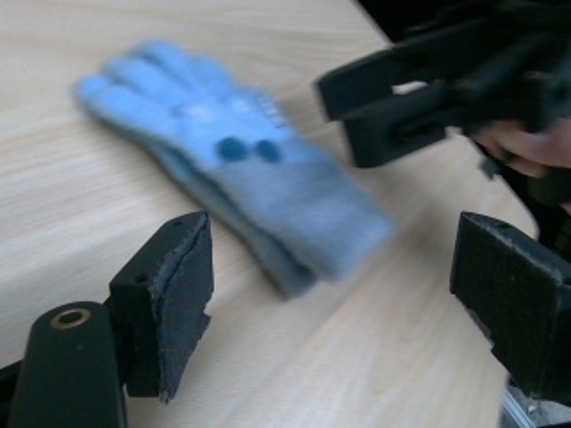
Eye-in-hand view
Operator: Say the depth of the surface at (325, 236). I need it in metres. Leave out the unit.
Robot: 0.155
Operator: the depth at the surface at (332, 120) in metres? Leave out the unit.
Robot: 0.205
Operator: distance camera the surface at (31, 225)
I need it in metres. Leave out the unit.
Robot: 0.120
Operator: Say the depth of the surface at (232, 49). I need it in metres. Leave out the unit.
Robot: 0.242
Operator: Estimate how far from the lens the surface at (206, 400) is. I need it in metres. Leave out the unit.
Robot: 0.122
